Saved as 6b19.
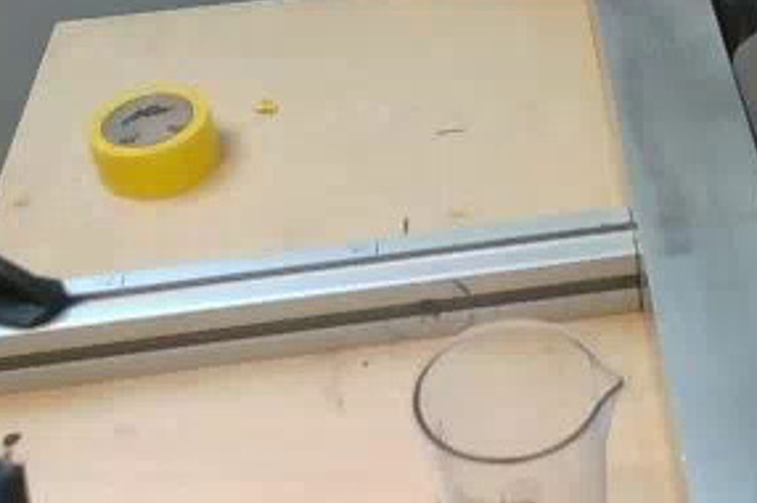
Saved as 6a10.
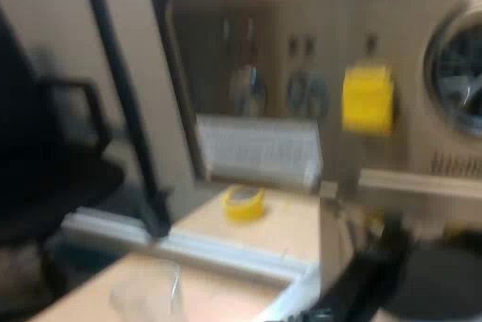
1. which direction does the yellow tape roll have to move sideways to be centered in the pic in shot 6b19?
right
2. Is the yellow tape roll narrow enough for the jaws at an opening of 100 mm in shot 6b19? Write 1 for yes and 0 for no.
1
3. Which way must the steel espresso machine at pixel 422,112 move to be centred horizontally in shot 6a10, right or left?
left
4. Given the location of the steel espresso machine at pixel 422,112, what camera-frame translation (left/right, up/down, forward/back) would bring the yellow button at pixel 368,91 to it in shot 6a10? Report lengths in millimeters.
right by 20, down by 9 and back by 3
